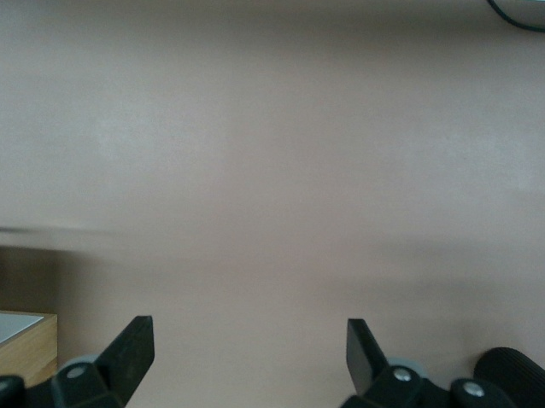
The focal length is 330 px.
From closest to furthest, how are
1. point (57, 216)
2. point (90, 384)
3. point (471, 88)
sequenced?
point (90, 384)
point (471, 88)
point (57, 216)

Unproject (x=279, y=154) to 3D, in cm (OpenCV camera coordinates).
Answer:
(1.1, -7.9, 52.5)

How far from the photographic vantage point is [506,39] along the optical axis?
0.499m

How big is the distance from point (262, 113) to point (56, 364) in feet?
1.810

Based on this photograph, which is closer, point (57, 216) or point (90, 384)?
point (90, 384)

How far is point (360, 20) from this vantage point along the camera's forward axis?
50.5cm

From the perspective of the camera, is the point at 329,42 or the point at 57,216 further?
the point at 57,216

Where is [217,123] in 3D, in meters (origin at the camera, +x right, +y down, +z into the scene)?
(-0.087, -0.128, 0.524)

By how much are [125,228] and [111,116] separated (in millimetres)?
182

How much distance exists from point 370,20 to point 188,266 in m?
0.484

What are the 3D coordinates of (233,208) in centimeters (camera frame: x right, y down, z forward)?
(-6.3, 0.8, 53.4)

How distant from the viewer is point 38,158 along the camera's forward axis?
21.19 inches

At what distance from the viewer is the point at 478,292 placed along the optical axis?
53.1 centimetres

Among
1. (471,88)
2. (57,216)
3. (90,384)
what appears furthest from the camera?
(57,216)

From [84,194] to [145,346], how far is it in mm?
477

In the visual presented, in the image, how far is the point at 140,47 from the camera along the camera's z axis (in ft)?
1.702

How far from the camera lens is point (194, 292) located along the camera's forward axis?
547 millimetres

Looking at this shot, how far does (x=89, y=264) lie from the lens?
0.549 meters

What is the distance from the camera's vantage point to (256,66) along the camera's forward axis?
51.5cm

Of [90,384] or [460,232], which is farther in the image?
[460,232]

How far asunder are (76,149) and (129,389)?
1.681 feet

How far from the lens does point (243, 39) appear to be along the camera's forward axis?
0.513 meters

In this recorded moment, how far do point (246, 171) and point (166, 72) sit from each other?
0.659 feet
